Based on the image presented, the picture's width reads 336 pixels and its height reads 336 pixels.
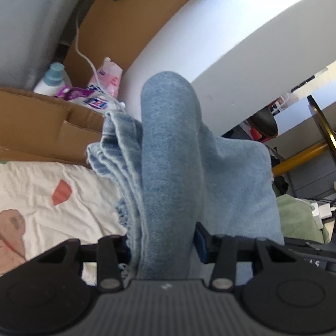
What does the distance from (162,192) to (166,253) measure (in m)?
0.034

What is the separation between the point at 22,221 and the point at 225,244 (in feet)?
1.588

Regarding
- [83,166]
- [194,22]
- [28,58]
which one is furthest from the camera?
[83,166]

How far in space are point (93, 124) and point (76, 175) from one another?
17.1cm

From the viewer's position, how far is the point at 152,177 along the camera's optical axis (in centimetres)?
10.5

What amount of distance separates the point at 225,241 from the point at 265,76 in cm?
42.6

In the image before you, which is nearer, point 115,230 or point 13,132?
point 13,132

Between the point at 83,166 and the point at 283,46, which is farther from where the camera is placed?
the point at 83,166

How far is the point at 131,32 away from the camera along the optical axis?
1.613 feet

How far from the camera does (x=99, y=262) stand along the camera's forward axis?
0.228 ft

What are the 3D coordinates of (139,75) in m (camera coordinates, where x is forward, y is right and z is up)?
(0.580, -0.096, 0.311)

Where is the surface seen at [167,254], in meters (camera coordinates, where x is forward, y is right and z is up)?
(0.097, 0.000, -0.047)

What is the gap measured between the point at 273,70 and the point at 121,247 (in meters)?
0.461

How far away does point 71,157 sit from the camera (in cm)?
50.1

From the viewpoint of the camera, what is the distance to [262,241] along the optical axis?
0.085m

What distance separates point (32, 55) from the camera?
286 millimetres

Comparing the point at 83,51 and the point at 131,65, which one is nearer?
the point at 83,51

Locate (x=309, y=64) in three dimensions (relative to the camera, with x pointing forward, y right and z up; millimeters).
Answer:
(321, 346, 263)

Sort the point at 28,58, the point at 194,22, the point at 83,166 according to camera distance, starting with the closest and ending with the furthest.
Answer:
the point at 28,58, the point at 194,22, the point at 83,166

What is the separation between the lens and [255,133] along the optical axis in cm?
79.3

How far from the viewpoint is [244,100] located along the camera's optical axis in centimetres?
42.6

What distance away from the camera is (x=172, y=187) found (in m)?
0.105

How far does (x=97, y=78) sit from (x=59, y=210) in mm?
380
